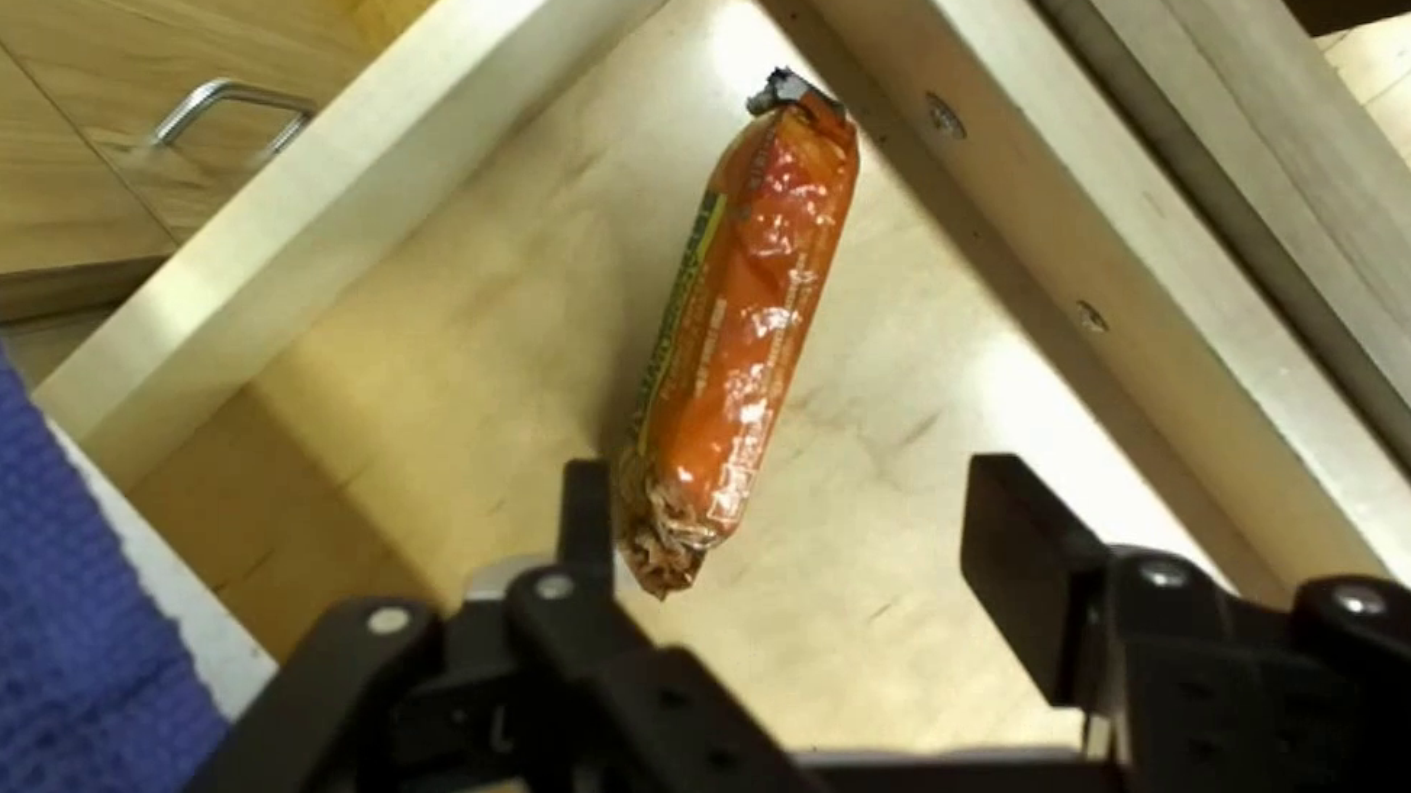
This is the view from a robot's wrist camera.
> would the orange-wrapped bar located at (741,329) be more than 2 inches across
No.
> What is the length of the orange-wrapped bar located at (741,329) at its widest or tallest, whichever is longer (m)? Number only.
0.122
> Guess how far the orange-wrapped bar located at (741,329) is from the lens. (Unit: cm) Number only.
23.0
